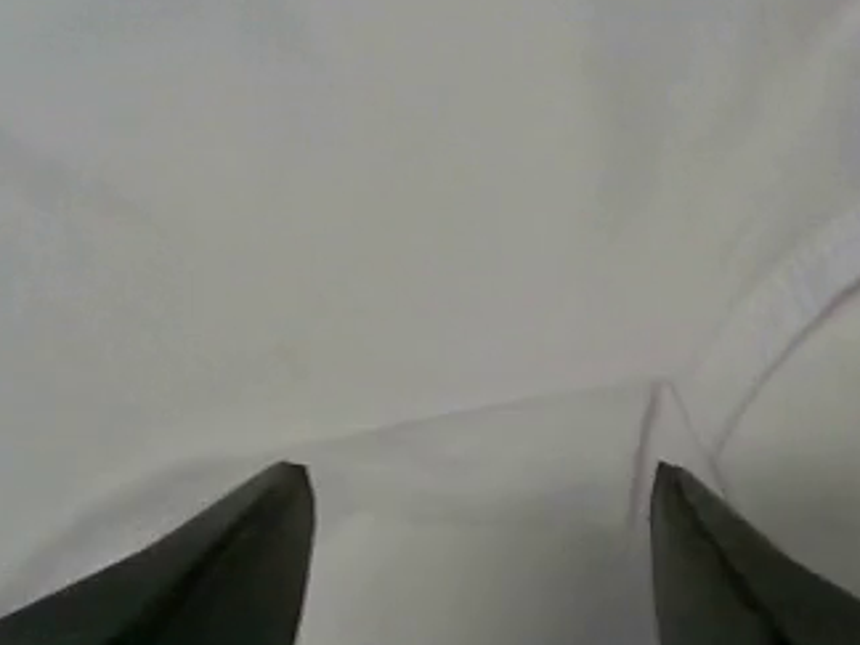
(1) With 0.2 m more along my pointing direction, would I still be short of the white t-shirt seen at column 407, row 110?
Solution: No.
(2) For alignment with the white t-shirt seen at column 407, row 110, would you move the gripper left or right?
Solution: left
